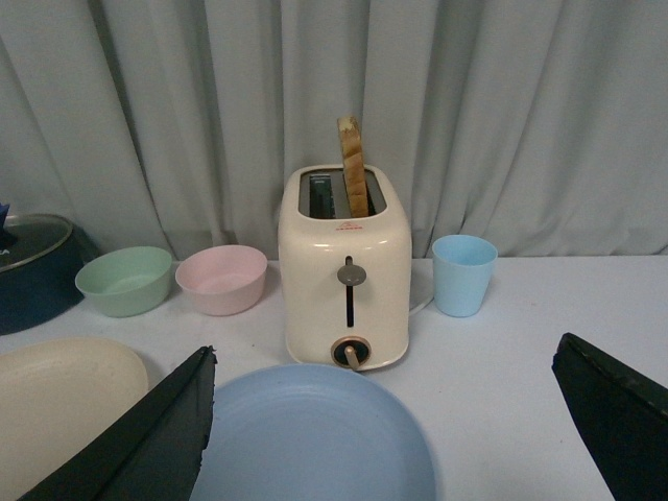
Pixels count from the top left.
**Where in the image can you see the cream toaster?**
<344, 271>

**Do you see a blue plate anywhere? Answer yes or no.**
Yes.

**Camera distance of point <538, 314>? Write numbers in words.**
Five hundred twenty millimetres.

